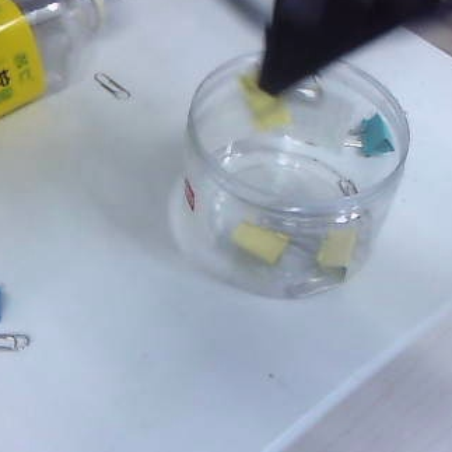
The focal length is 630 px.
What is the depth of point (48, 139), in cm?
34.8
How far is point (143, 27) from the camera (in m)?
0.416
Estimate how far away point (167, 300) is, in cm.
29.4
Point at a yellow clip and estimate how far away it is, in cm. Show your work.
Pixel: (260, 242)
Edges: (236, 228), (283, 252)
Span in the image = sqrt((283 - 236)^2 + (252 - 228)^2) = 53 px
Physical span: about 2.6 cm
Distance from the camera = focal length * physical span / span in the image = 630 * 2.6 / 53 = 30.9 cm
